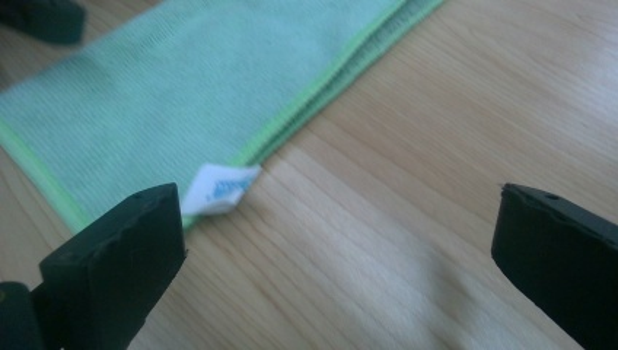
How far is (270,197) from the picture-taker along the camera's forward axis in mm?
134

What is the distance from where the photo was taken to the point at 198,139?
0.140m

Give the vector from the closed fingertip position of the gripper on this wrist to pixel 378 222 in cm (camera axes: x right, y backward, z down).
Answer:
(1.9, -1.4, 1.2)

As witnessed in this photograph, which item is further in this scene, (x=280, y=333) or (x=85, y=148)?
(x=85, y=148)

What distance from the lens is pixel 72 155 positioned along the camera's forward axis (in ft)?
0.460

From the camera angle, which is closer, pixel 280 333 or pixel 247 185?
pixel 280 333

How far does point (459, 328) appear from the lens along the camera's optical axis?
0.106 meters

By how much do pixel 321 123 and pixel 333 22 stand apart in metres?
0.061

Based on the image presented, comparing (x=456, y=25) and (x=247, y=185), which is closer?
(x=247, y=185)

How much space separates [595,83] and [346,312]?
6.49 inches

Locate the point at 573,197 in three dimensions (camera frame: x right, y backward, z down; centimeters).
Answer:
(10.7, -12.7, 0.9)

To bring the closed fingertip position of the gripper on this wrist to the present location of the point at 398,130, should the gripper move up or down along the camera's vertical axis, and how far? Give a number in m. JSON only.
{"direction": "up", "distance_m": 0.027}

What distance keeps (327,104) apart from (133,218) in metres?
0.111

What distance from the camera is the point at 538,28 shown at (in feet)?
0.581

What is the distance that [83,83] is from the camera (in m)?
0.160

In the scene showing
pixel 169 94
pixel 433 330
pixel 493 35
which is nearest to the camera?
pixel 433 330

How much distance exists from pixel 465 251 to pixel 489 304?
1.9 cm

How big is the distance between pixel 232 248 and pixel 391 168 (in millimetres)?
74

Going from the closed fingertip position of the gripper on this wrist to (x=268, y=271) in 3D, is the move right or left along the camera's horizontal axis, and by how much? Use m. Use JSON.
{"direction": "left", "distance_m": 0.024}

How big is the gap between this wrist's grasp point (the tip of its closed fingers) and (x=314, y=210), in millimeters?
21

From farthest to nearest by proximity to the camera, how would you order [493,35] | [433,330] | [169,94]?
[493,35] → [169,94] → [433,330]

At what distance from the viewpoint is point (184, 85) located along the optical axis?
0.513 feet

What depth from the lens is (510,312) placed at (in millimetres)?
108

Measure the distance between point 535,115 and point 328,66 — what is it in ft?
0.329

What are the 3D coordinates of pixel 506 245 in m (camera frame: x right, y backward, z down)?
(0.051, -0.081, 0.018)

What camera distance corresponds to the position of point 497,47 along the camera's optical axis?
0.172m

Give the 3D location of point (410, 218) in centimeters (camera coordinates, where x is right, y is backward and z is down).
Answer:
(4.1, -12.6, 1.7)
